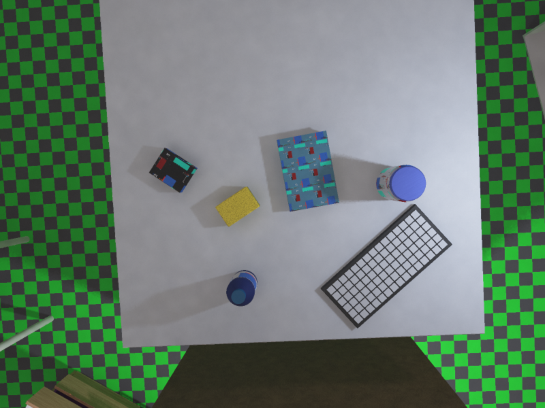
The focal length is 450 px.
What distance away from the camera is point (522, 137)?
1.935 m

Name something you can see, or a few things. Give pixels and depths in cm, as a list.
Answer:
- sponge (237, 206): 104.4 cm
- keyboard (386, 266): 105.6 cm
- jar (401, 183): 92.1 cm
- bottle (242, 288): 96.7 cm

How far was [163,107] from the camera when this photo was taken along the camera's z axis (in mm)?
1075

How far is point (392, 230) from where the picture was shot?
105.5cm

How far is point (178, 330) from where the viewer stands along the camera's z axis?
43.25 inches

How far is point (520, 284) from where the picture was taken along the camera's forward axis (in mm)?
1964

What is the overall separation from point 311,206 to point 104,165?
1293 millimetres

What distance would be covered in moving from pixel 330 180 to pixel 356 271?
226 mm

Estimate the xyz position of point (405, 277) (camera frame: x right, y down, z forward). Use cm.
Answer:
(31.3, 17.3, 105.6)

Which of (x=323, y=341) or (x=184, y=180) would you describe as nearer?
(x=184, y=180)

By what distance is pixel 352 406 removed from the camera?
50.11 inches

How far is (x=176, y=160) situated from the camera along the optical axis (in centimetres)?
105.2

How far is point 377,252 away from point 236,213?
34.4cm

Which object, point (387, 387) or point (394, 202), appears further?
point (387, 387)

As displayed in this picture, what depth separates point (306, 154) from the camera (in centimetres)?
103.9

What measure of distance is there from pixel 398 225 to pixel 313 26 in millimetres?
512

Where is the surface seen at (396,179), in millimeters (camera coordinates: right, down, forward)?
(255, -50, 921)
